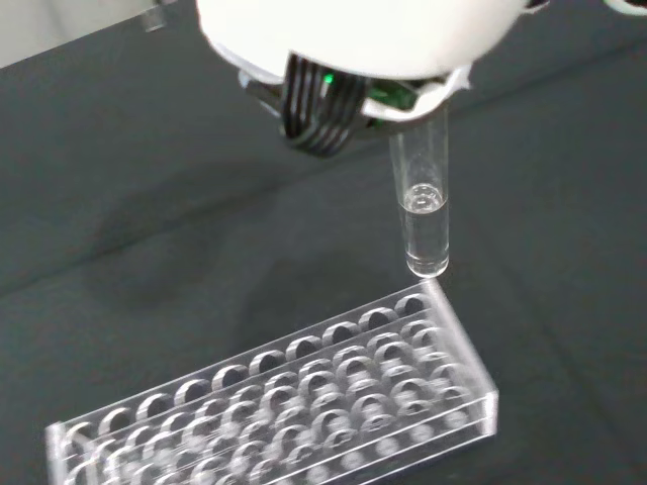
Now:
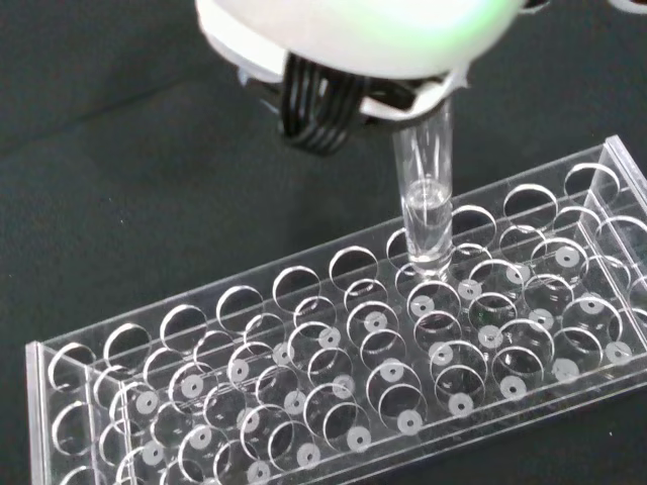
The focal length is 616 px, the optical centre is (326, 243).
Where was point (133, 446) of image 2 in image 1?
out of view
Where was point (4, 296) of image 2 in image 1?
[20, 399]
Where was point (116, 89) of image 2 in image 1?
[104, 237]
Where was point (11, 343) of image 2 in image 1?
[26, 433]
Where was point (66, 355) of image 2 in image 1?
[77, 432]
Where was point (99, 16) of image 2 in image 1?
[91, 182]
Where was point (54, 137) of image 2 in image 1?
[56, 276]
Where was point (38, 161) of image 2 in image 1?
[45, 294]
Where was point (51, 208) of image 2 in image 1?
[55, 330]
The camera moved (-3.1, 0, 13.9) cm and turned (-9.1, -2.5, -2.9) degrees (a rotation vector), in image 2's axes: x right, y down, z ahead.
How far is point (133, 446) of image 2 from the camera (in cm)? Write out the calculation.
Same point in image 1: out of view, so can't triangulate
Estimated depth: about 29.4 cm
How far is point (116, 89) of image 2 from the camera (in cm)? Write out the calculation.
Same point in image 1: (104, 237)
Lens distortion: small
With the camera's turn undone = (104, 237) rotated by (9.1, 2.5, 2.9) degrees = (134, 128)
Disparity in y = 128 - 89 = 39 px
Pixels from centre = 128 - 243 = -115 px
Depth = (focal length * move down - pixels from centre * move ahead) / disparity = (616 * 0 - (-115) * 13.9) / 39 = (0 - (-1598.5)) / 39 = 1598.5 / 39 = 41.0 cm
